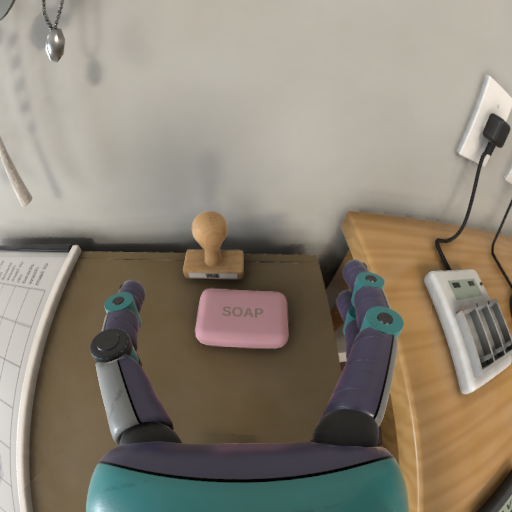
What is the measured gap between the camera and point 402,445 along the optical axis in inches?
4.36

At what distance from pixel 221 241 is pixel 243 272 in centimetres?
6.0

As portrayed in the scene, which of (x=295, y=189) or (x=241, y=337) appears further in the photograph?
(x=295, y=189)

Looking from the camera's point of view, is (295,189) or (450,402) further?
(295,189)

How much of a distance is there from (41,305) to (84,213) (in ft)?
0.436

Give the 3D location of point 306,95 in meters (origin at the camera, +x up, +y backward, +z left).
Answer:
(0.138, -0.159, -0.043)

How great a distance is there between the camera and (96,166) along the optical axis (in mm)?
194

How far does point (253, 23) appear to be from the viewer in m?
0.109

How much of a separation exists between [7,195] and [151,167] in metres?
0.275

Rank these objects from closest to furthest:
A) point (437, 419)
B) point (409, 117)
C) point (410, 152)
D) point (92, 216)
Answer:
point (437, 419) → point (409, 117) → point (410, 152) → point (92, 216)

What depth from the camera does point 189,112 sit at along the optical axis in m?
0.167

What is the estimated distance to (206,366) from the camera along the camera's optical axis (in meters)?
0.178

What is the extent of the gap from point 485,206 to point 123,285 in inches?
19.48

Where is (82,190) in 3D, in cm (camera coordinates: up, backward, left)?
(8.0, -21.4, 21.2)

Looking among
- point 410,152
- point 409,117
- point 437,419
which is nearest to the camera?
point 437,419

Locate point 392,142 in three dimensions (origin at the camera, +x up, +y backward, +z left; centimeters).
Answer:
(11.8, -18.8, -14.2)

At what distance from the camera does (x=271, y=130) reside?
0.609ft

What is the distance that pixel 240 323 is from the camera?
18.0 cm

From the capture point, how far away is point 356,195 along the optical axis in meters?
0.244

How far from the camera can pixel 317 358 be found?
188 millimetres

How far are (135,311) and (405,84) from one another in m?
0.274

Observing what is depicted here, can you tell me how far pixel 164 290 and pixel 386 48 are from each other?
1.040 feet

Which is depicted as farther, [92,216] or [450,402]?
[92,216]
